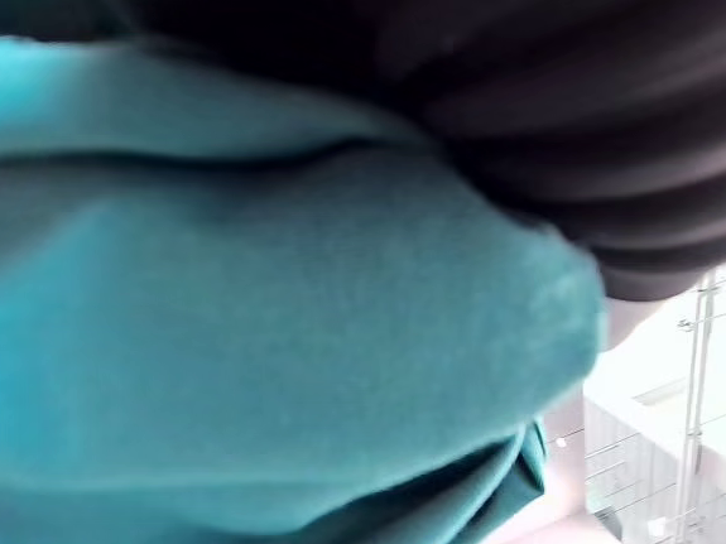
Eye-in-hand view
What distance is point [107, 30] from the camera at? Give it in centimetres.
The estimated depth of point [107, 30] from the camera is 10.0 centimetres.
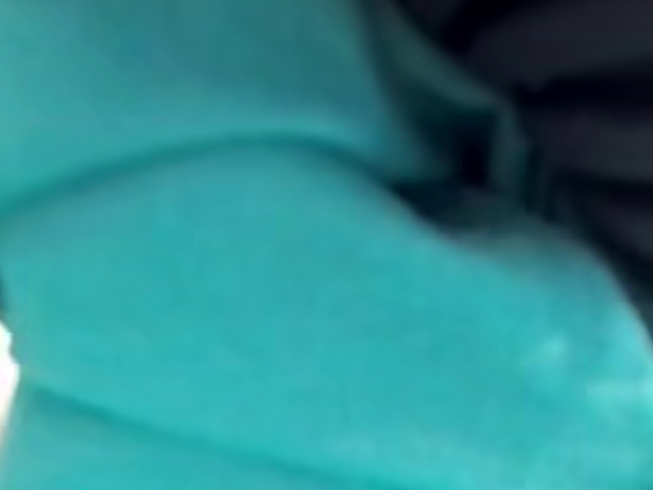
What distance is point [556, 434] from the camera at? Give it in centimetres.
The estimated depth of point [556, 434] from the camera is 5.6 centimetres.
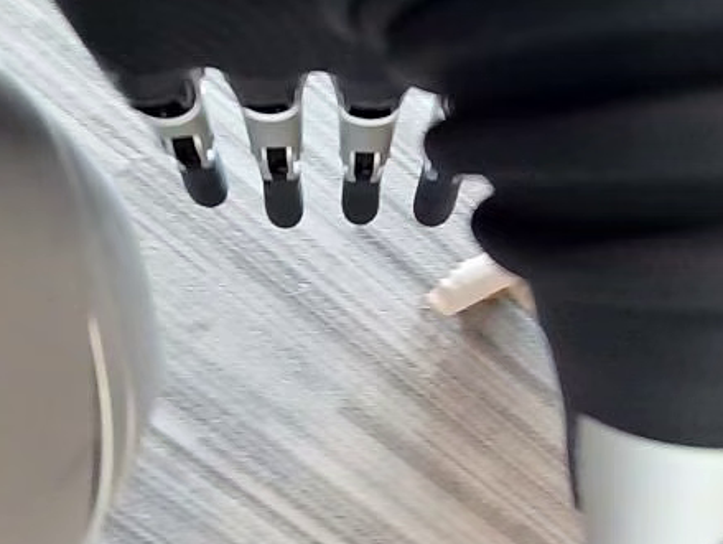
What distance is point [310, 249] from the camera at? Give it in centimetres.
The estimated depth of point [310, 249] from the camera is 60.0 centimetres.
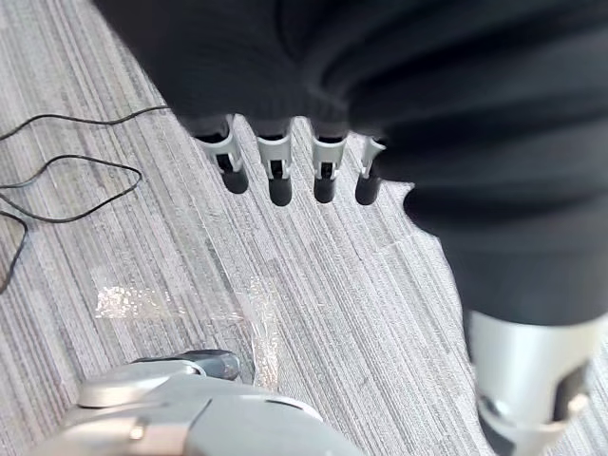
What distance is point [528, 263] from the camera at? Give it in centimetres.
The estimated depth of point [528, 263] from the camera is 8.7 centimetres.
